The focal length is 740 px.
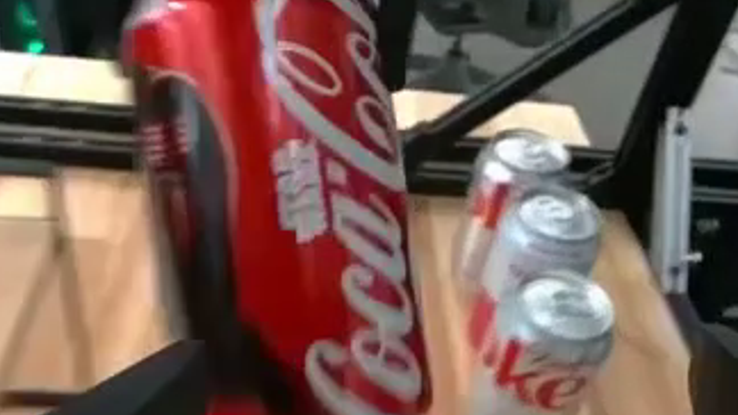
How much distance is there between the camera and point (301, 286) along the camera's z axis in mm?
150

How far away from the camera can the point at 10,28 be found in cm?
201.7

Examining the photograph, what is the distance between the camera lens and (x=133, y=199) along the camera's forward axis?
0.603 meters

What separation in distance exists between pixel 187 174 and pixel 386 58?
6.2cm

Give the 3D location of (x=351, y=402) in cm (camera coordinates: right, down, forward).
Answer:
(-0.4, 4.0, 14.9)

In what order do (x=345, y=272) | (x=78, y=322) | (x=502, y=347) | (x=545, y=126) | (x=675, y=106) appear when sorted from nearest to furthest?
1. (x=345, y=272)
2. (x=502, y=347)
3. (x=78, y=322)
4. (x=675, y=106)
5. (x=545, y=126)

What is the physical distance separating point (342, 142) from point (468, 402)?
13.91 inches

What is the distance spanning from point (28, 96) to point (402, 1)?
59.9cm

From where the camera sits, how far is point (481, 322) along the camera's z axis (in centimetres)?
51.0

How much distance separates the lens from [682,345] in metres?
0.553

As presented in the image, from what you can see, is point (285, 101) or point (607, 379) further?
point (607, 379)

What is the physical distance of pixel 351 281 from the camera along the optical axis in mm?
153

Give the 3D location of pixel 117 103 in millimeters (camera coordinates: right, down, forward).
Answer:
(-237, -97, 695)

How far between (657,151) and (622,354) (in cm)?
19.2

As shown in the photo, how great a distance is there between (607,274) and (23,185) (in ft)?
1.580

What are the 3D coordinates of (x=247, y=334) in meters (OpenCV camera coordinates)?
(-0.025, 0.026, 0.149)

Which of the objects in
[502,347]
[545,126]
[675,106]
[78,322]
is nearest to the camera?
[502,347]

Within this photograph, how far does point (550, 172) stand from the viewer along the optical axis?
0.513 metres

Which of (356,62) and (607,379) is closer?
(356,62)

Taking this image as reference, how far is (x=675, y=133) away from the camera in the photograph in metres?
0.618

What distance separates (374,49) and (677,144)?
507mm

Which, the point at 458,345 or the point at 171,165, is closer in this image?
the point at 171,165

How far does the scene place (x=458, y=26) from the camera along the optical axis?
1.860 meters
